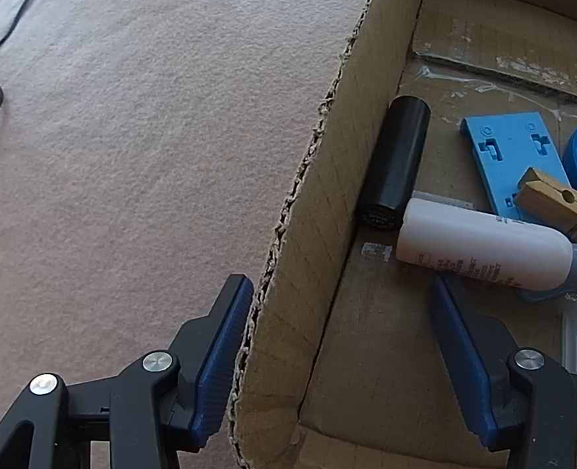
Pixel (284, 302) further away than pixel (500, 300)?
no

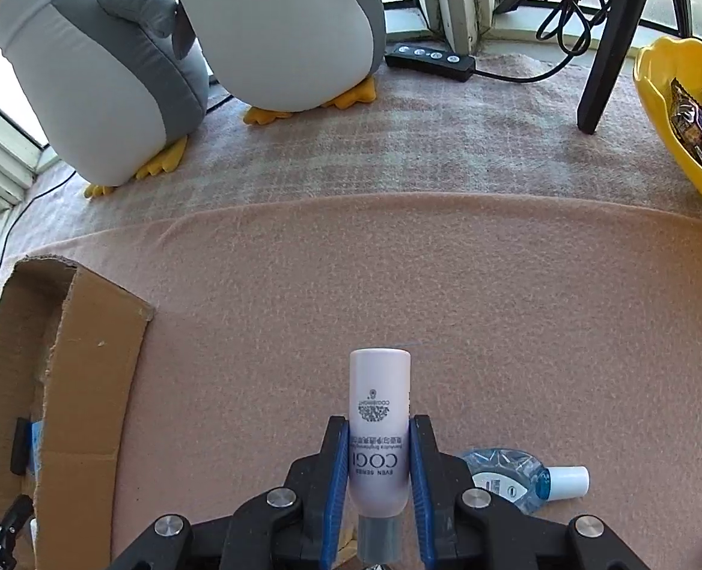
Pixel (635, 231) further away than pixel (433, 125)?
no

